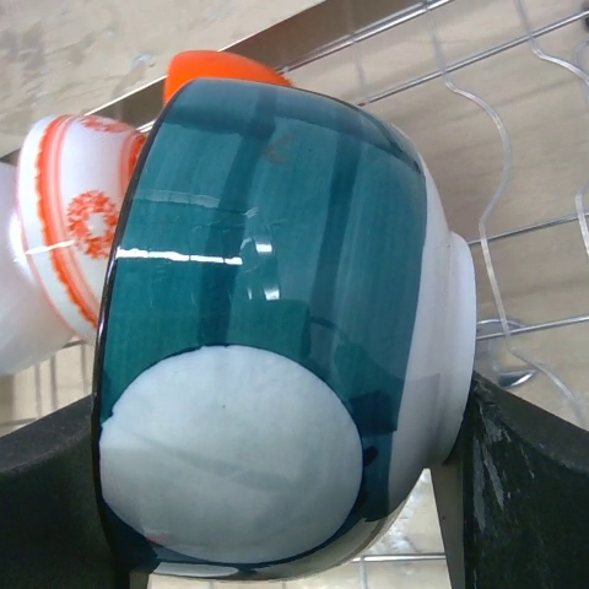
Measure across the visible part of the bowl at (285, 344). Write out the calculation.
Actual span ≈ 6.5 cm
Edges: (102, 315), (472, 359)
Apparent span = √((472 − 102)² + (359 − 315)²) = 373 px
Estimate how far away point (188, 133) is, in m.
0.088
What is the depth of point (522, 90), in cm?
27.2
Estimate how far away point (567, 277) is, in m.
0.249
